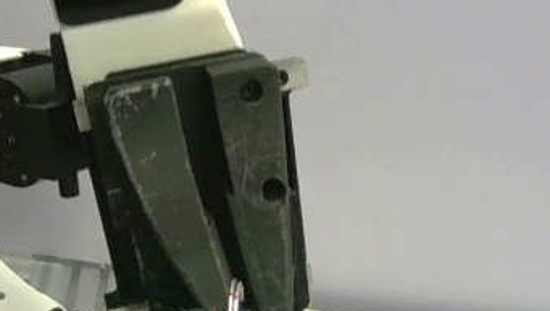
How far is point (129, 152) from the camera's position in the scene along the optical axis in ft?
0.691

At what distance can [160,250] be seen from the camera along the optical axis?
0.686 ft

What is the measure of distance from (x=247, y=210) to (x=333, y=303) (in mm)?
614

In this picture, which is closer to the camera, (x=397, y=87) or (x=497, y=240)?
(x=397, y=87)

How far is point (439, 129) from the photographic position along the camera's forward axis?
28.16 inches

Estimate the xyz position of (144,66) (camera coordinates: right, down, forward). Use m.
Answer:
(-0.042, -0.028, 0.228)

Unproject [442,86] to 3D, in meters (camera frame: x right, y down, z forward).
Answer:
(0.160, -0.065, 0.693)

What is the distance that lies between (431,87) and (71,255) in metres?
0.411

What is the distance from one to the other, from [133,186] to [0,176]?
16.7 centimetres

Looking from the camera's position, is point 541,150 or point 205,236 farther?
point 541,150

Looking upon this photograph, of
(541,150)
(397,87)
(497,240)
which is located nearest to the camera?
(397,87)

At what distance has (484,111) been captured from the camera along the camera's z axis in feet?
2.337

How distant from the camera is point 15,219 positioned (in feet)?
2.365

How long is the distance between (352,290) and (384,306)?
0.048 m

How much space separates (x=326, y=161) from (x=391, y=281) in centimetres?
17.9

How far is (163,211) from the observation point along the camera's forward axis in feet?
0.685

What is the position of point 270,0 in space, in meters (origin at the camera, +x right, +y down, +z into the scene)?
(-0.005, -0.134, 0.637)

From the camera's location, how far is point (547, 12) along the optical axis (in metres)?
0.671

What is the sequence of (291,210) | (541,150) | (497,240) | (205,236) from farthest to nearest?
1. (497,240)
2. (541,150)
3. (291,210)
4. (205,236)

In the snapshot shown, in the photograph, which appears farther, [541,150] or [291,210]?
[541,150]

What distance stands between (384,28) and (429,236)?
245mm

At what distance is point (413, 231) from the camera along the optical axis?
0.770 m

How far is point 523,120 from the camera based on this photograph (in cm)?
72.1
